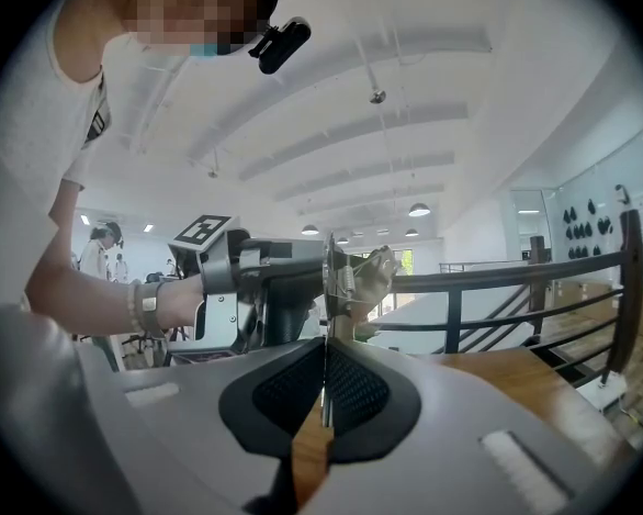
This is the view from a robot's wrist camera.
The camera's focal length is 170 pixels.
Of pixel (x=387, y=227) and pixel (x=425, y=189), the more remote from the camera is pixel (x=387, y=227).
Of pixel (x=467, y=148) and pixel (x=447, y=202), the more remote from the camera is pixel (x=447, y=202).
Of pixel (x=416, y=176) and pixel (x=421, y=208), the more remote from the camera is pixel (x=416, y=176).
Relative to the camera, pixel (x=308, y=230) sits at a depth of 4.8 m.
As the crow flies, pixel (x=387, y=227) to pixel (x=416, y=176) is 2.4 m.
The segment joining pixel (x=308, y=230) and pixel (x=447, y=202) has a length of 4.3 m.
